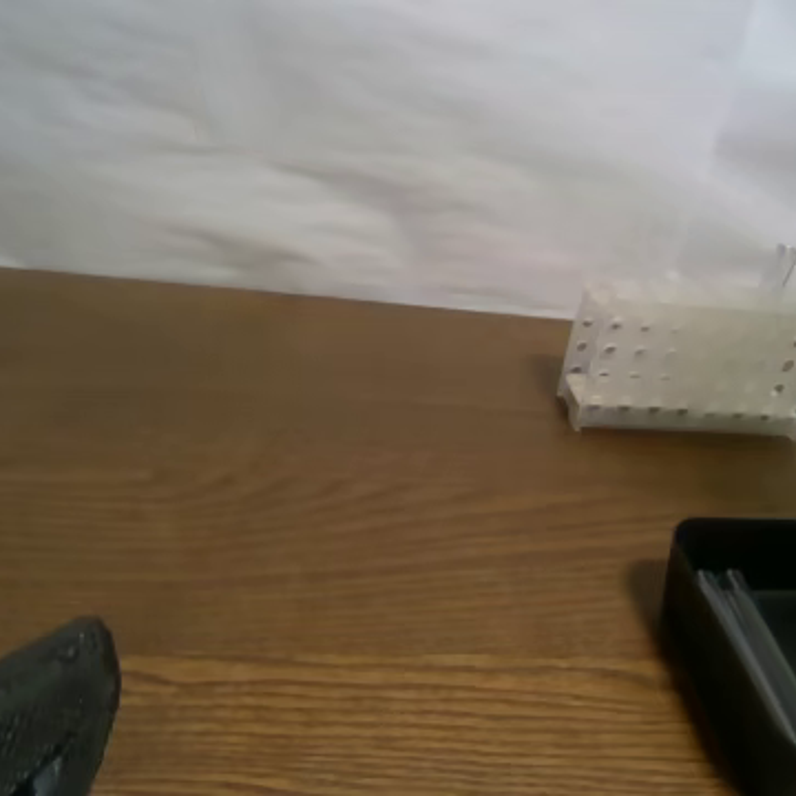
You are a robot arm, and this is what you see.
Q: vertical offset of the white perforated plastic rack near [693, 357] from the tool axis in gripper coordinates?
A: down 12 centimetres
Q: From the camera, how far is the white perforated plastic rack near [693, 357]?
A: about 49 centimetres
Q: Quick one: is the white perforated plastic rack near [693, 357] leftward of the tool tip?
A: nope
